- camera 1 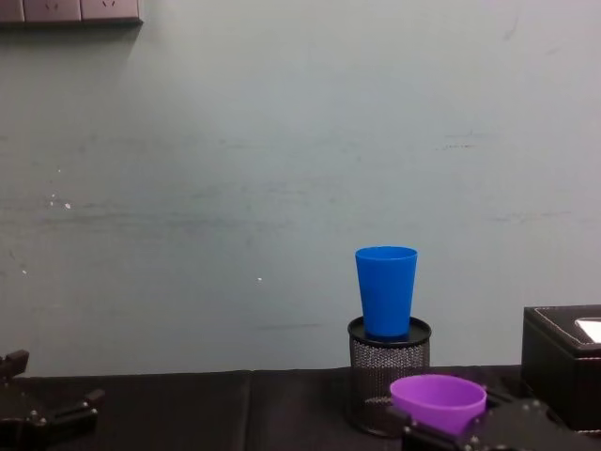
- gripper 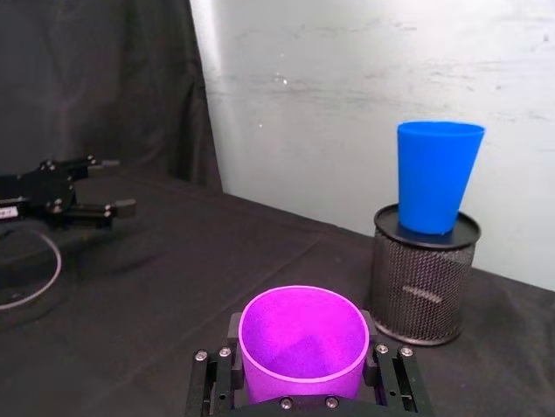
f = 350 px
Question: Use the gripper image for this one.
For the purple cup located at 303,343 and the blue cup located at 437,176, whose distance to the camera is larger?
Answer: blue cup

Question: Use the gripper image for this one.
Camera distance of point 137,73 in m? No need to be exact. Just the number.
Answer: 0.79

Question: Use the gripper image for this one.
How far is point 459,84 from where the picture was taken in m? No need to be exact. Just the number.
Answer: 0.61

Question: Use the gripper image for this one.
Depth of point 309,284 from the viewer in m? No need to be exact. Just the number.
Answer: 0.38

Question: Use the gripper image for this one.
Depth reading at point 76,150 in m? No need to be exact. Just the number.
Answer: 0.75

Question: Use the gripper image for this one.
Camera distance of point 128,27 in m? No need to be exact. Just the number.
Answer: 0.75

